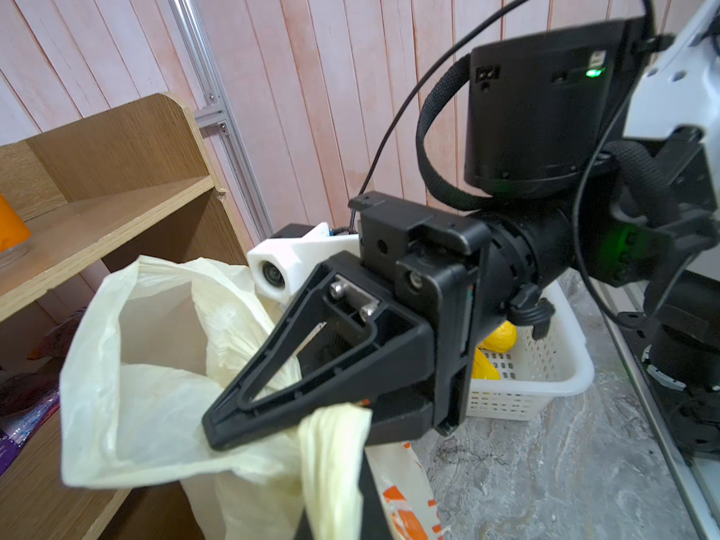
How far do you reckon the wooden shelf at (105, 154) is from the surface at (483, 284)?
43.0 cm.
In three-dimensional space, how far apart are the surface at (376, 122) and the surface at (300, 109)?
17.6 cm.
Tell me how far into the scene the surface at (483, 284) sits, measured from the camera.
11.0 cm.
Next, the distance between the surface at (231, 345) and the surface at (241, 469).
5.2 cm.
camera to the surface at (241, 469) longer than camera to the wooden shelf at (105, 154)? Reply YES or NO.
NO.
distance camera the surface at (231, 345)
13.4 cm.
